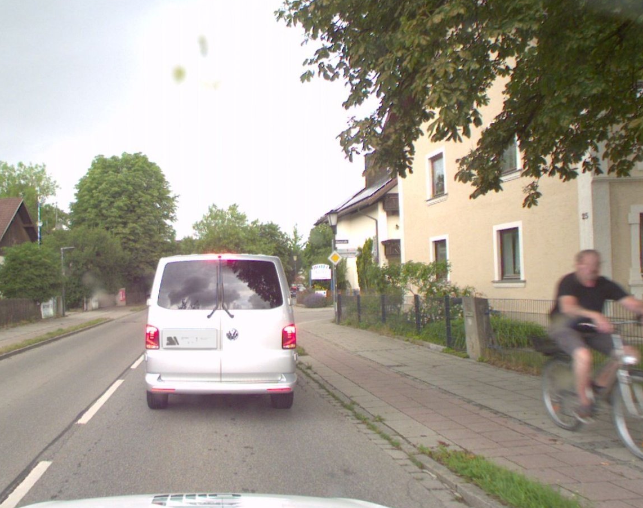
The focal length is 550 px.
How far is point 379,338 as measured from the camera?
14867mm

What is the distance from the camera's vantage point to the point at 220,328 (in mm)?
6126

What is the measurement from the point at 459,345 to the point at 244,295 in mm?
7063

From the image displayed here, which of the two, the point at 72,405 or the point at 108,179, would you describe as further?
the point at 108,179

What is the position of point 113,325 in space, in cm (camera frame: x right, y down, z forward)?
(-896, 304, 2221)

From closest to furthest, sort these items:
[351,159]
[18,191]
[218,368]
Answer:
[218,368]
[351,159]
[18,191]

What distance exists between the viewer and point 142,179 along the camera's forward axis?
4971 centimetres

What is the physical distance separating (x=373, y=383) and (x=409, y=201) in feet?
45.3

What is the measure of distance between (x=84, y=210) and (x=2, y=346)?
38.0 meters

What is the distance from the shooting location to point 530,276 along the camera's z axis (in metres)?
15.3

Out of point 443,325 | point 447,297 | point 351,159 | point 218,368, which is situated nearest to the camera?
point 218,368

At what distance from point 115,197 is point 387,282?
3769 centimetres

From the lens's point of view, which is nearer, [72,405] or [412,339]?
[72,405]

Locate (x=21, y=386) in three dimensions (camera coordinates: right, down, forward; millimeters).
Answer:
(-4789, 2085, 7853)

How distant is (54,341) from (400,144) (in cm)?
1259

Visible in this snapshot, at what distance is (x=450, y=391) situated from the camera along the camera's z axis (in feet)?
26.2

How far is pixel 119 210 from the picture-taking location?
46455 mm

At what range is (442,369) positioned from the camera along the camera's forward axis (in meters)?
9.84

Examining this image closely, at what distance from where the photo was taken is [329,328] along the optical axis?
18.8m

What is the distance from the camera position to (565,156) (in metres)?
8.99

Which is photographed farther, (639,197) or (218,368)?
(639,197)

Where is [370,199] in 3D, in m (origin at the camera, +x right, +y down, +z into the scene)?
(2.89, -3.60, 39.04)

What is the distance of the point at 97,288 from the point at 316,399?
104 ft
